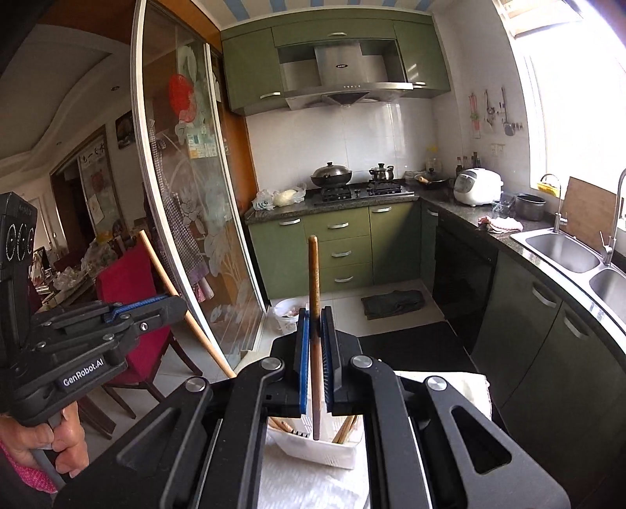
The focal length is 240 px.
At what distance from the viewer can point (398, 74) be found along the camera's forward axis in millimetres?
1385

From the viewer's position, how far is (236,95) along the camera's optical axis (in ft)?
4.608

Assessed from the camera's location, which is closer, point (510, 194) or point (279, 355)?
point (279, 355)

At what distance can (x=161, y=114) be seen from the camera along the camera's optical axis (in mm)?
724

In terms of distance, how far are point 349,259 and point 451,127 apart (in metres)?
1.415

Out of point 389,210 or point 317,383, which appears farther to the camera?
point 389,210

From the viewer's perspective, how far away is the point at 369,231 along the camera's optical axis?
1.676 m

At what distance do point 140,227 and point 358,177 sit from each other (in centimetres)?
231.2

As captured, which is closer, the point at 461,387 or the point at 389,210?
the point at 461,387

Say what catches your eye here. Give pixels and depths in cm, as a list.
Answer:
- white basket (313, 446): 24.7 cm

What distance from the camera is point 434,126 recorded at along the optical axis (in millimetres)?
1781

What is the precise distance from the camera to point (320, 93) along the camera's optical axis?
1.375 meters

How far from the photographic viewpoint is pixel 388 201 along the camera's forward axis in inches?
61.58

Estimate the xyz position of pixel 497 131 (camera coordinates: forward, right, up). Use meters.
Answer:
(1.068, 1.237, 0.839)

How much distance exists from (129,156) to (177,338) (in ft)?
6.456

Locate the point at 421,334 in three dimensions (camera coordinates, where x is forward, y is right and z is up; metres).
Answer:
(1.398, 0.723, -0.493)

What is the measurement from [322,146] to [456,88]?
1.264 meters

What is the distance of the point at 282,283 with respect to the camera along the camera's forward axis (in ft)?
6.200
